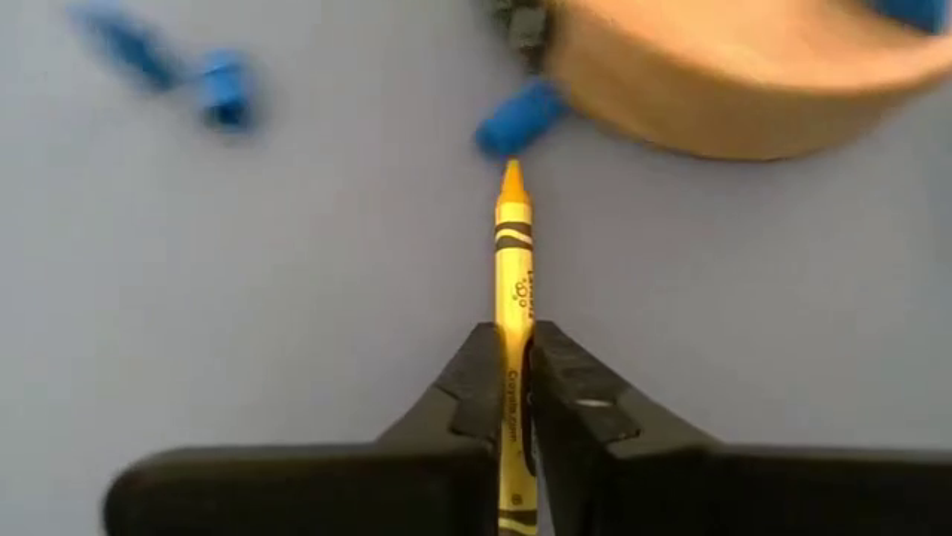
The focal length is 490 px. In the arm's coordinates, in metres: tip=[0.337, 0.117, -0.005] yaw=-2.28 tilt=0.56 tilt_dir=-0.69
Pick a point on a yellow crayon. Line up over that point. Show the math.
Yellow crayon: at (512, 244)
Spot straight below the gripper: (519, 350)
Offset right in the image ~ -0.003 m
Offset up in the image ~ 0.023 m
Image right, in the arm's axes = (cos(yaw), sin(yaw)) = (cos(-2.28), sin(-2.28)) = (-0.651, -0.759)
Image up, in the arm's axes = (-sin(yaw), cos(yaw)) = (0.759, -0.651)
Move = offset right * image right + offset up * image up = -0.003 * (-0.651, -0.759) + 0.023 * (0.759, -0.651) = (0.019, -0.013) m
Target = tip + move = (0.337, 0.117) + (0.019, -0.013) = (0.356, 0.104) m
Length of the move = sqrt(0.019**2 + (-0.013)**2) = 0.023 m
Lined up already (within 0.02 m)? 0.023 >= 0.02, so no
